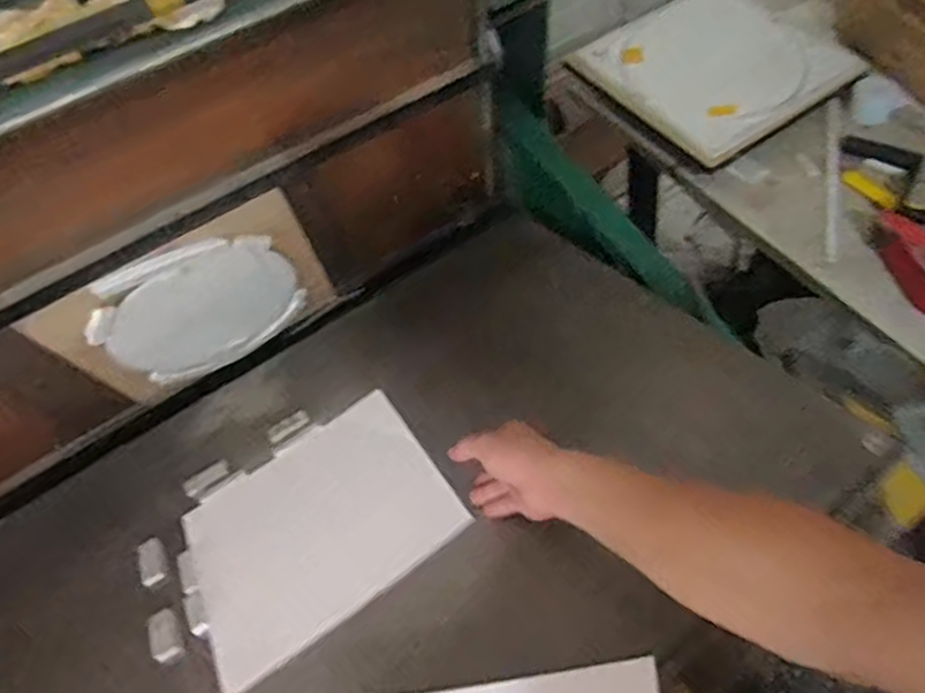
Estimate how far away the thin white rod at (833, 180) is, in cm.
105.7
